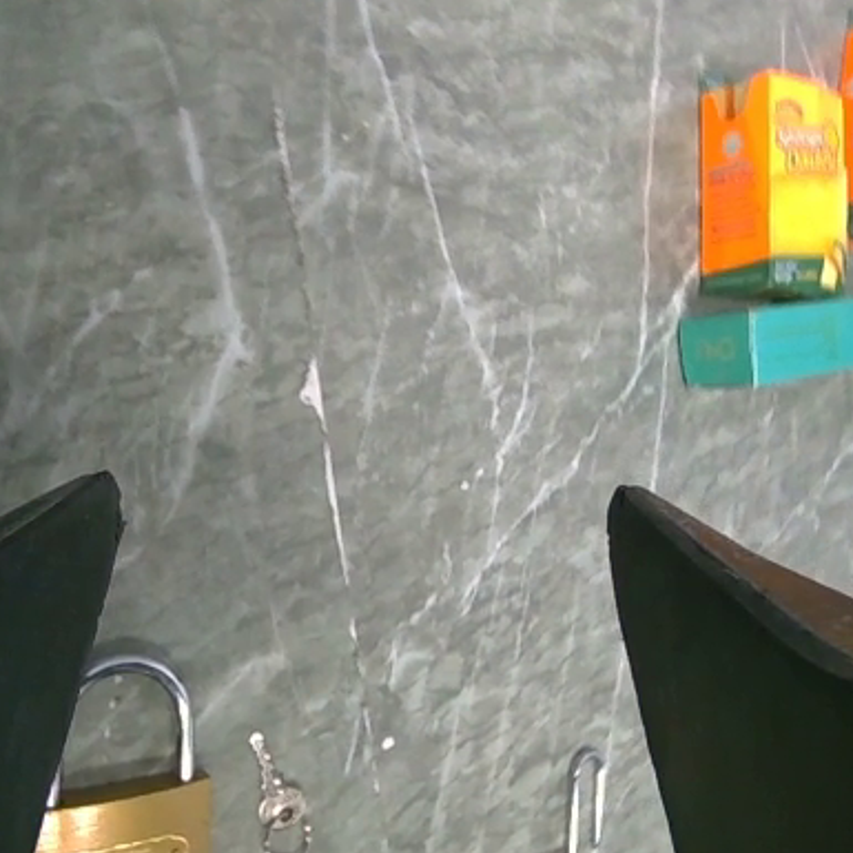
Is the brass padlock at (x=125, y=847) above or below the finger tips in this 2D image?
Below.
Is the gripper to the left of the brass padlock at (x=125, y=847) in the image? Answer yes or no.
No.
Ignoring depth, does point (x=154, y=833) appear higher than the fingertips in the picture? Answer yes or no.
No.
